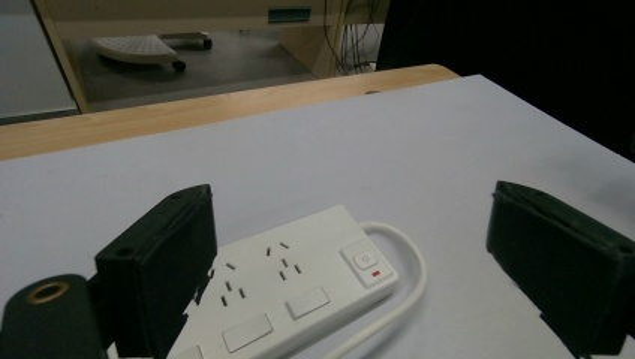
Measure how far the spot at <300, 57> and the power strip at <292, 287> are from each other. In centimeters, please. Digits only.

196.4

I wonder if the power strip at <292, 287> is further away from the camera than the spot at <238, 121>.

No

Which is further off, the spot at <226, 26> or the spot at <300, 57>?

spot at <300, 57>

How far is the spot at <277, 301> from the spot at <238, 121>? In centimeters, please. Digits only.

25.8

